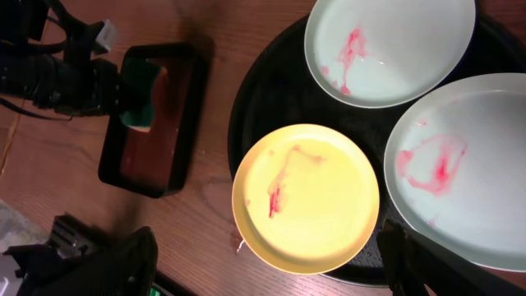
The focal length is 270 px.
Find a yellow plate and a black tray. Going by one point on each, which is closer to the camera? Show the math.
Yellow plate: at (306, 200), depth ≈ 35.4 cm
Black tray: at (282, 99), depth ≈ 39.8 cm
Comparison: 35.4 < 39.8
Closer to the camera: yellow plate
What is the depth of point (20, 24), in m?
0.265
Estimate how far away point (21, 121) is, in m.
0.779
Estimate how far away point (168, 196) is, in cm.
46.1
